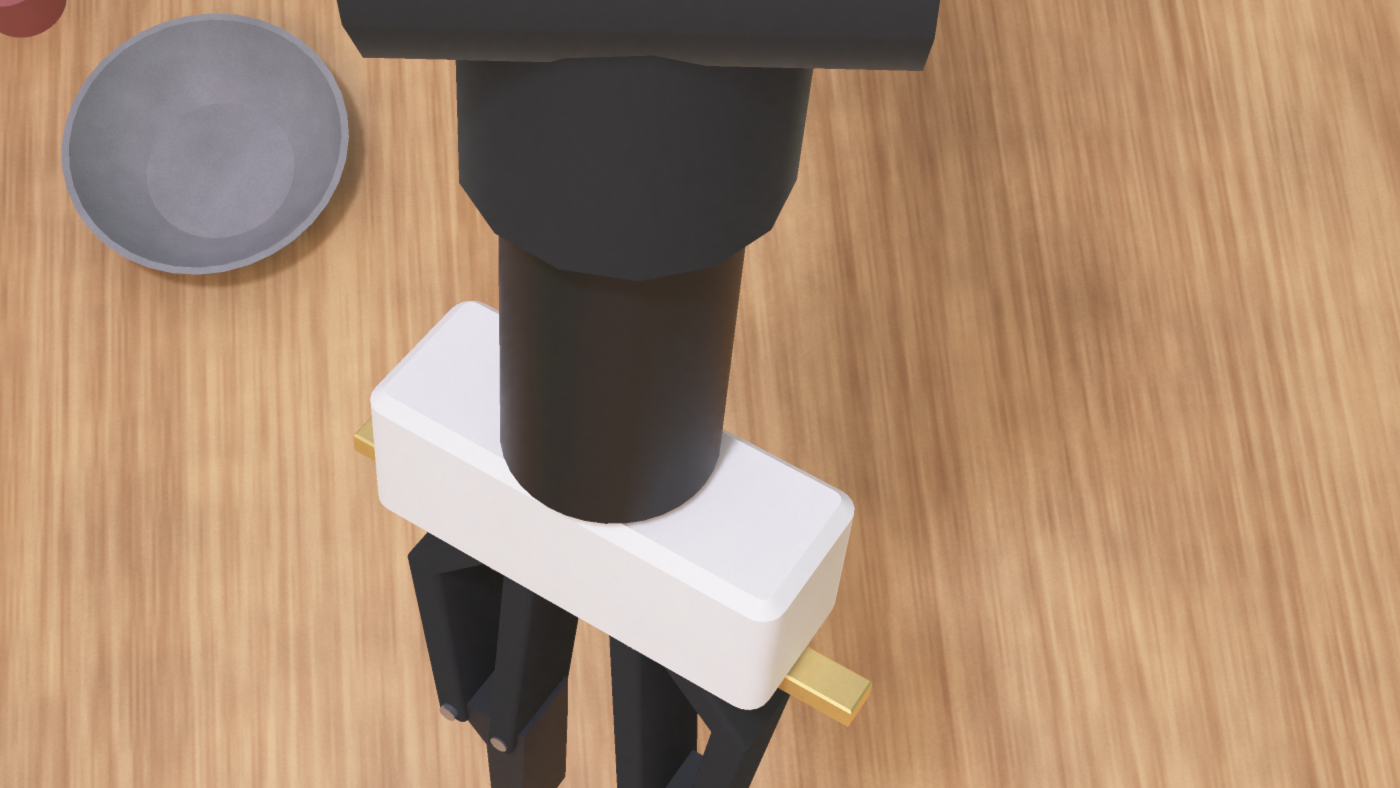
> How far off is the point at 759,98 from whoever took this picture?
311 mm
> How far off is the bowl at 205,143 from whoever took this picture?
877 mm
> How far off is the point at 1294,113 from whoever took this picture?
883 mm
